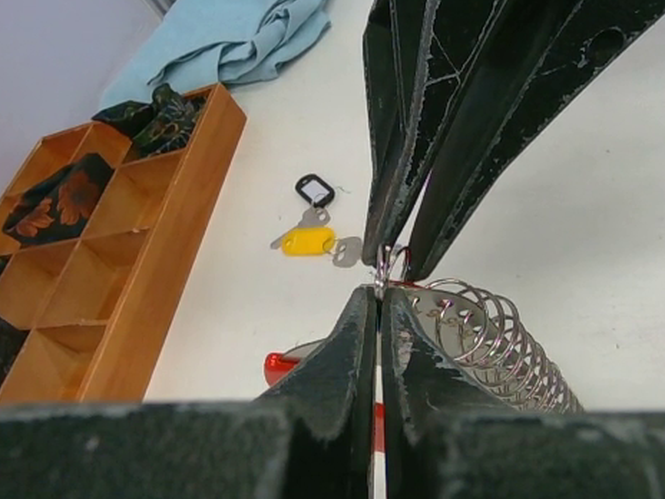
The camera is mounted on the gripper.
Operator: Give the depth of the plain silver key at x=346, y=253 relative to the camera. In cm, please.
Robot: ~40.8 centimeters.
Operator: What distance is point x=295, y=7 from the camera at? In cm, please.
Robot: ~57.9 centimeters.
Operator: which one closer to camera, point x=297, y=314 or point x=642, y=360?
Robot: Point x=642, y=360.
